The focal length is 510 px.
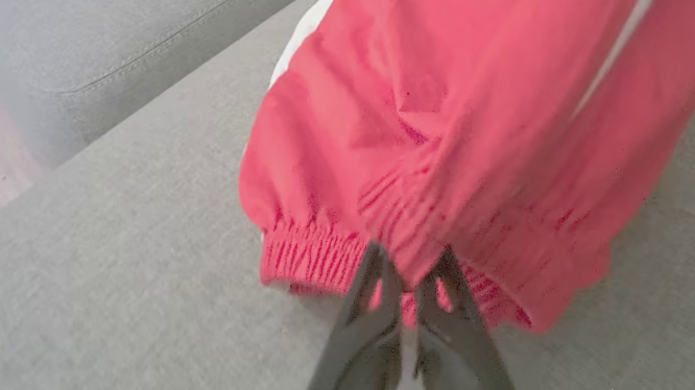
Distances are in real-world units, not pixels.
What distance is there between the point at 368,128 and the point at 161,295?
0.120 meters

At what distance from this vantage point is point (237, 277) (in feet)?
0.762

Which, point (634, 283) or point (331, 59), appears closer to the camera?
point (634, 283)

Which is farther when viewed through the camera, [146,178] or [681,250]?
[146,178]

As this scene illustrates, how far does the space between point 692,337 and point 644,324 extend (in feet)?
0.054

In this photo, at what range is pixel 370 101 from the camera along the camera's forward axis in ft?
0.817

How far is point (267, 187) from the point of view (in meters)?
0.212

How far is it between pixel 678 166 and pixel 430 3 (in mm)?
172

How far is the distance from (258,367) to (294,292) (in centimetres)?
3.2

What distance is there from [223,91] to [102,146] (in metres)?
0.091

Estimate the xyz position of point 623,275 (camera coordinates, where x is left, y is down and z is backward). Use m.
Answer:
(-0.106, 0.031, -0.185)

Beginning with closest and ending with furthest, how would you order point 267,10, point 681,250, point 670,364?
point 670,364, point 681,250, point 267,10

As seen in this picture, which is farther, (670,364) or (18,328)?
(18,328)

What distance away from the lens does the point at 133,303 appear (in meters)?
0.241

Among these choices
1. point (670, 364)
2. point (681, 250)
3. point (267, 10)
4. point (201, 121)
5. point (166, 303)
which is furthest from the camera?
point (267, 10)

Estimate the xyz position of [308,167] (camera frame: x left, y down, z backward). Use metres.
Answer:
(0.015, -0.011, -0.212)

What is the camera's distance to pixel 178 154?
311 millimetres

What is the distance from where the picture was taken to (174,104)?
36.5cm

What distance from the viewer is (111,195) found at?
0.306 m

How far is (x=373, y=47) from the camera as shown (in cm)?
29.2

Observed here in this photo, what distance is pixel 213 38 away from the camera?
545 millimetres

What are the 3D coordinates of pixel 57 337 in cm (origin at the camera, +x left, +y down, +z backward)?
(13.0, 6.5, -24.3)

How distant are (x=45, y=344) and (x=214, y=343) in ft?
0.285
